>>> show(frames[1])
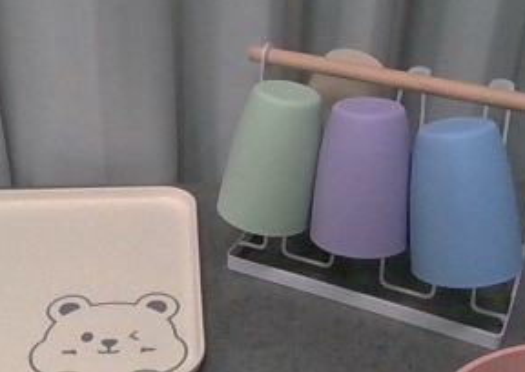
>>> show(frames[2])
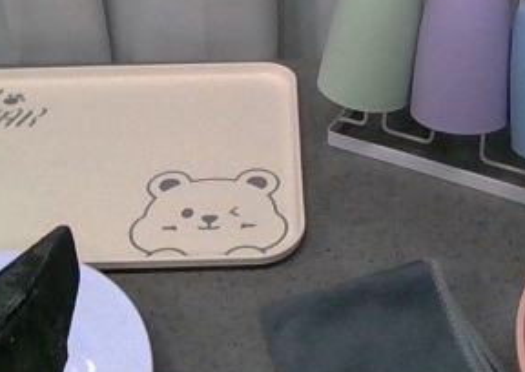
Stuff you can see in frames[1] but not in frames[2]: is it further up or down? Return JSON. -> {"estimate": "up"}
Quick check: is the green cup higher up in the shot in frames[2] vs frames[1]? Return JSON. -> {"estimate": "yes"}
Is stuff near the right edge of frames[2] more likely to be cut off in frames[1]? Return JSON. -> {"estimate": "no"}
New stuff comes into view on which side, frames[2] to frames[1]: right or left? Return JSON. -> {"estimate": "right"}
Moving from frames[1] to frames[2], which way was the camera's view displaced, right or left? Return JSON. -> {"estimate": "left"}
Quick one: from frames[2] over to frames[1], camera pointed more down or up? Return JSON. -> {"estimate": "up"}
